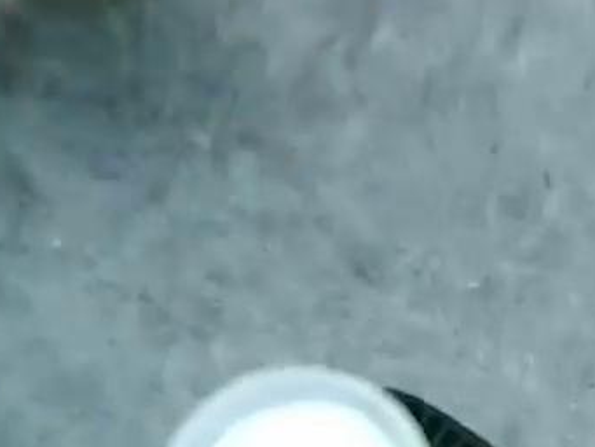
- the depth at the surface at (372, 316), in centimeters?
- around 19cm
- What is the depth value of the surface at (522, 332), in centimeters?
- around 19cm
- Please tell me the depth of the surface at (84, 278) as seen from the camera. Give it in centimeters.
- around 18cm
- Check whether the distance from the camera to the surface at (25, 320) is below 30cm.
- yes
- Find the distance between the surface at (522, 332) and the surface at (84, 278). Give it in centimeters.
- around 10cm
